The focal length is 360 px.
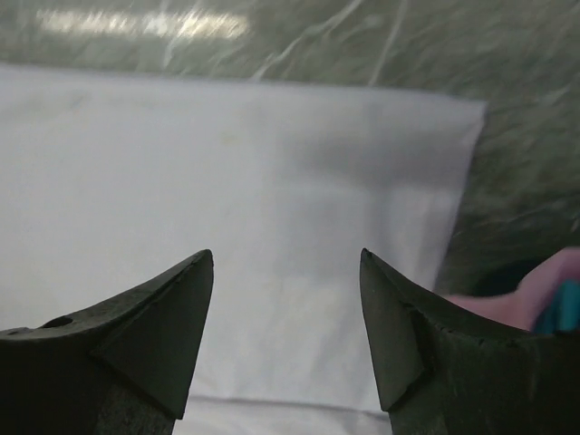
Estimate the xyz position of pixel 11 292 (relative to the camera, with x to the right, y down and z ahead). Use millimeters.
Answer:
(-211, 56, 259)

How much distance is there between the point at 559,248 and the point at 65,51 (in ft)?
1.039

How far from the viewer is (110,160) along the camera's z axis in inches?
8.46

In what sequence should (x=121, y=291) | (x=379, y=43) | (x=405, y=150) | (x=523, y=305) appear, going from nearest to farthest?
(x=523, y=305)
(x=379, y=43)
(x=405, y=150)
(x=121, y=291)

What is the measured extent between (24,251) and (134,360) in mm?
224

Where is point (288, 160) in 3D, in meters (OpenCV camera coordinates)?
(-0.005, -0.032, 0.211)

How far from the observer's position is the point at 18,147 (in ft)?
0.701

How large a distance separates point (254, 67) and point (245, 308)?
0.528ft

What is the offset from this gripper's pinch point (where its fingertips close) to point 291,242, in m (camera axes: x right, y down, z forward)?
(0.001, -0.001, 0.083)

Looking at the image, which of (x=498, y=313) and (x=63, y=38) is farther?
(x=63, y=38)

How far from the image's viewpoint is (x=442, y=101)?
19.4 cm

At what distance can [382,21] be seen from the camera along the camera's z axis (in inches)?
7.06

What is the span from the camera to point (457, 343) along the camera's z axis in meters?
0.058

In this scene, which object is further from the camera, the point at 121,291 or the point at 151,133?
the point at 121,291

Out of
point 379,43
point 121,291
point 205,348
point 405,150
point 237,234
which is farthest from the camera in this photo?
point 205,348

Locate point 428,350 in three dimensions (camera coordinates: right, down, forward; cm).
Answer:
(2.6, 2.6, 7.0)

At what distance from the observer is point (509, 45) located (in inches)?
7.14

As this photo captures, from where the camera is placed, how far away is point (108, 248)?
0.786 feet

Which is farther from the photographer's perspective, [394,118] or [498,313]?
[394,118]

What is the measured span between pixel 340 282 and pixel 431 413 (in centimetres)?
17.2

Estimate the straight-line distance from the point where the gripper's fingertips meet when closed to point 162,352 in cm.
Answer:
6.5

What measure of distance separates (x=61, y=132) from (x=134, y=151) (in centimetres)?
4.4

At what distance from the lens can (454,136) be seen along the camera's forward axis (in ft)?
0.659

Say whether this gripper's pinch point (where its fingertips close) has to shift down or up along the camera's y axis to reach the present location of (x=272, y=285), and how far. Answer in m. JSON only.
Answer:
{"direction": "down", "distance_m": 0.029}

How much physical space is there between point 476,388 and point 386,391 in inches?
2.12

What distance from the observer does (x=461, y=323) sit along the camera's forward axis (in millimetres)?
74

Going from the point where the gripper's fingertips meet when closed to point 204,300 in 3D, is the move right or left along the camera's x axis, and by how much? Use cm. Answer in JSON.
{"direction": "left", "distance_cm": 3.1}
